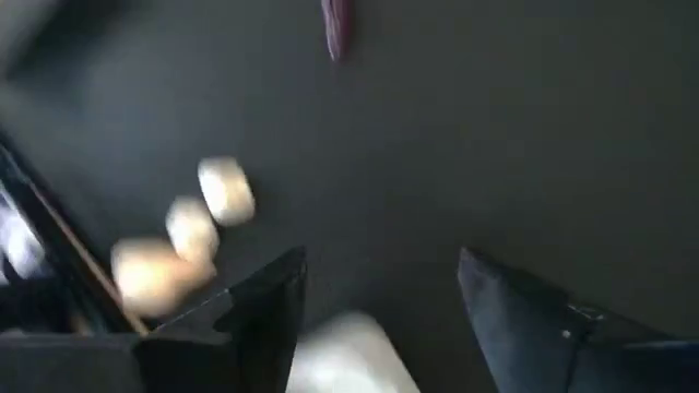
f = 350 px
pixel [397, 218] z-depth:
26.0 cm
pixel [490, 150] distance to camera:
24.7 cm
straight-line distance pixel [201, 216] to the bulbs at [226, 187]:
3.7 cm
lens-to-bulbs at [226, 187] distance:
26.7 cm
